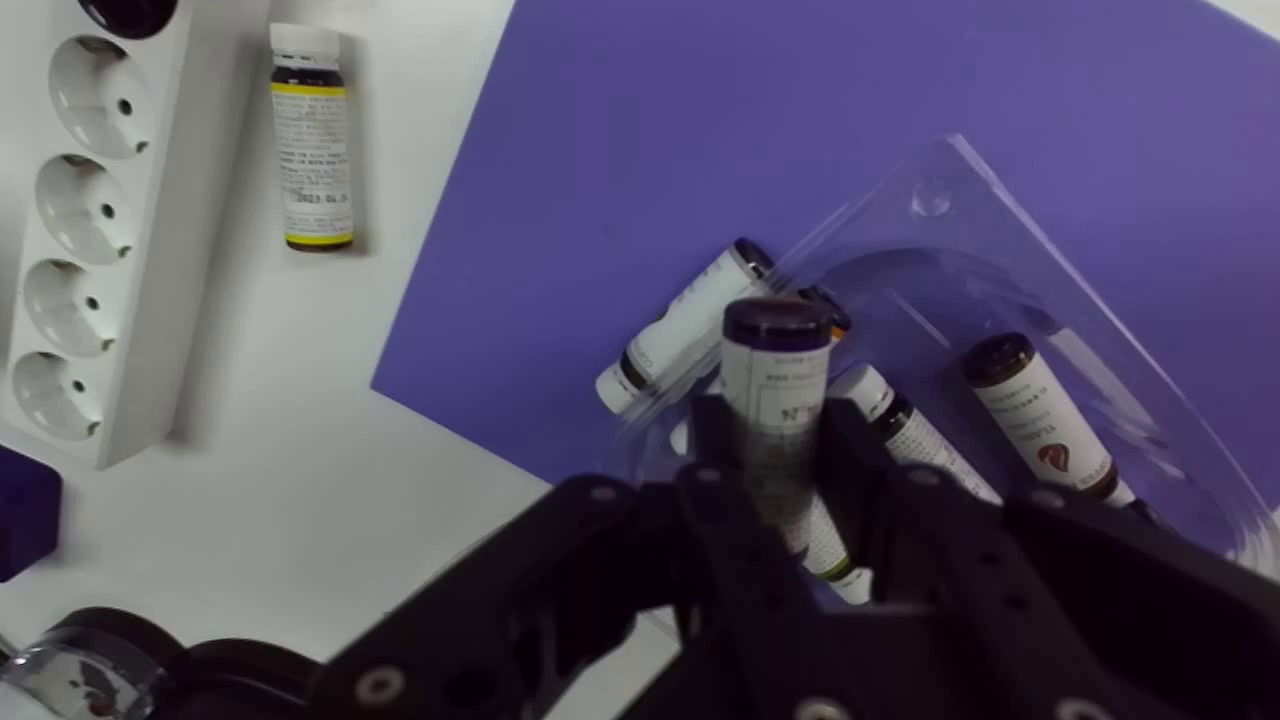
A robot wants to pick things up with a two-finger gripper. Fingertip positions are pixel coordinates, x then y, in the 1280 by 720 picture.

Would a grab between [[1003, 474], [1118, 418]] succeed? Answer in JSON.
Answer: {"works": true}

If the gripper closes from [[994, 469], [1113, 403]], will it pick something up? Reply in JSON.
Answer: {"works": true}

